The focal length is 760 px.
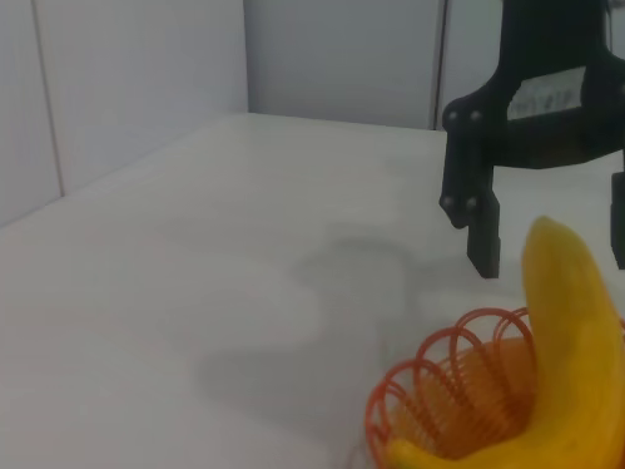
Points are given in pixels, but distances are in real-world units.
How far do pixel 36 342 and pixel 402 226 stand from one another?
28.9cm

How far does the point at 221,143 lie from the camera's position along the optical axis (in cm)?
81.2

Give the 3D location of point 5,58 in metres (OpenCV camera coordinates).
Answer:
(-0.225, -0.130, 0.567)

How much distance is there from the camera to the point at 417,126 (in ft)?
2.964

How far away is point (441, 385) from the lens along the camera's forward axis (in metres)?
0.358

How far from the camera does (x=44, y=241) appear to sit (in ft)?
1.885

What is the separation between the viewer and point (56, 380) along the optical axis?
0.409m

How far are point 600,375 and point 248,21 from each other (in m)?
0.712

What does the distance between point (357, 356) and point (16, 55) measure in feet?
1.150

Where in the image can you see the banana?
(565, 388)

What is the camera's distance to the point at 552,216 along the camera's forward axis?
62.5 cm

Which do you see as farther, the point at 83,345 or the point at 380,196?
the point at 380,196

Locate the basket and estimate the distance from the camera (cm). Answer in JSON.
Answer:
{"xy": [426, 409], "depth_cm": 34.6}

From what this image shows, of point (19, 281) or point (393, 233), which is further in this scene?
point (393, 233)

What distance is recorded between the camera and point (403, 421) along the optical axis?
1.098 feet

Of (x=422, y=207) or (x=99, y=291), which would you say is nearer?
(x=99, y=291)

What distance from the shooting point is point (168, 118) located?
0.784m

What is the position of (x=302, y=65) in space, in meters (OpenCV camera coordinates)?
(-0.012, -0.205, 0.924)

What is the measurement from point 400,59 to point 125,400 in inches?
23.60
